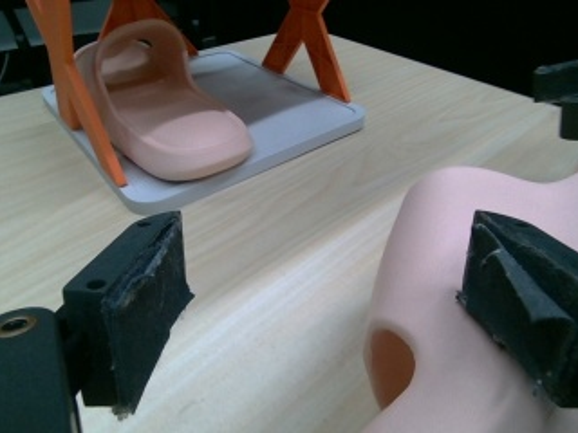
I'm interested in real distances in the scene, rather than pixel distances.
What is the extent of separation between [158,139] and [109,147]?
34 millimetres

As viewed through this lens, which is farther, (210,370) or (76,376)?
(210,370)

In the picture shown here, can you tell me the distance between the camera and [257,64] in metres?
0.487

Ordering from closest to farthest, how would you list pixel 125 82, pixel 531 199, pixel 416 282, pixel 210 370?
pixel 416 282
pixel 531 199
pixel 210 370
pixel 125 82

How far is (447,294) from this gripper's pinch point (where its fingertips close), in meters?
0.035

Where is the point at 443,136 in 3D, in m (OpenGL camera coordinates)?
(0.151, 0.079, -0.381)

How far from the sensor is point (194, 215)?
28.1cm

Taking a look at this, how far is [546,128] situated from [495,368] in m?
0.408

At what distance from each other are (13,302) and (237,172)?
166mm

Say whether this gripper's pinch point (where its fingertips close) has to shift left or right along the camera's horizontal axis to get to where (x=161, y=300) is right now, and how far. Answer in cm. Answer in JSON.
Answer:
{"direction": "left", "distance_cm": 3.8}

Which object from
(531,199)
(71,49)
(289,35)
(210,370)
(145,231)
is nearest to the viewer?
(145,231)

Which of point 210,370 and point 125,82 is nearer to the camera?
point 210,370

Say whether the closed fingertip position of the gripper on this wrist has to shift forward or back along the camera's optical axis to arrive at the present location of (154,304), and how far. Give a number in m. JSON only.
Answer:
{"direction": "back", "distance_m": 0.033}

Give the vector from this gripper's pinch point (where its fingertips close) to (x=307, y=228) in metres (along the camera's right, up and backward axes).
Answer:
(0.003, -0.001, -0.160)

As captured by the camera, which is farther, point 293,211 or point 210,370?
point 293,211

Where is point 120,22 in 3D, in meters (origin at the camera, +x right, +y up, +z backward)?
(-0.185, 0.213, -0.428)

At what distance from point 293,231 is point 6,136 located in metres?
0.293

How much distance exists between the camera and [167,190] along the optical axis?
28.5 cm

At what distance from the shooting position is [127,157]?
12.49 inches

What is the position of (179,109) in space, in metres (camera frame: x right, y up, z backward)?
(-0.088, 0.086, -0.315)

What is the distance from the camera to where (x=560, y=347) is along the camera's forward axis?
67 millimetres

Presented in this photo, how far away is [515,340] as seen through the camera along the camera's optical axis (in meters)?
0.077

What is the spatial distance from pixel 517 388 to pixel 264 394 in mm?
131

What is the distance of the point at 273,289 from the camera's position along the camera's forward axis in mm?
232

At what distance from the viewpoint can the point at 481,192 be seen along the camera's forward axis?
0.466 ft

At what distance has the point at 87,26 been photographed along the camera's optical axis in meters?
1.677
